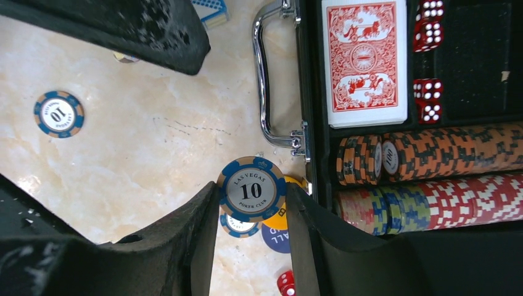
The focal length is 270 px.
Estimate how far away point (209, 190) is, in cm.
12.6
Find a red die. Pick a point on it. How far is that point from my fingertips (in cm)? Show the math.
Where the fingertips would meet: at (254, 186), depth ≈ 14.9 cm
Red die: at (427, 86), depth ≈ 20.8 cm
Forward = object depth − fingertip depth = 20.8 − 14.9 = 5.9 cm
Right of the fingertips ≈ 13.5 cm
Down from the fingertips ≈ -7.0 cm
Straight-line distance = √(forward² + right² + down²) = √(5.9² + 13.5² + (-7.0)²) = 16.3 cm
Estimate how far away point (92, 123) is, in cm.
22.9
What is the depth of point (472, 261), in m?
0.032
